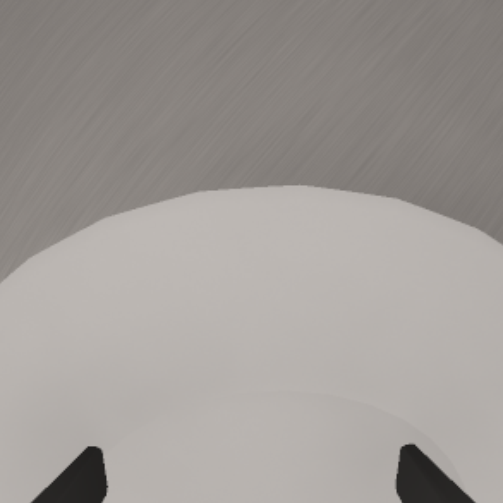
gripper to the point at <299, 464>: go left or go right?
Relative to my fingers, the point at <299, 464> is on my right.
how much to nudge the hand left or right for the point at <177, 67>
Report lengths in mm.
In the left-right direction, the point at <177, 67> is displaced from the claw by 19 millimeters to the left.
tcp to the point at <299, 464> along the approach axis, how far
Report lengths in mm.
In the pointing direction, the distance still to close between the jaws and the point at <299, 464> is 7 millimeters.
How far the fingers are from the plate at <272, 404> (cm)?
The separation between the fingertips and the plate at <272, 404> measures 1.8 centimeters.
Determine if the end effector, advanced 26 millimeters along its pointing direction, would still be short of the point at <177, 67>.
No.
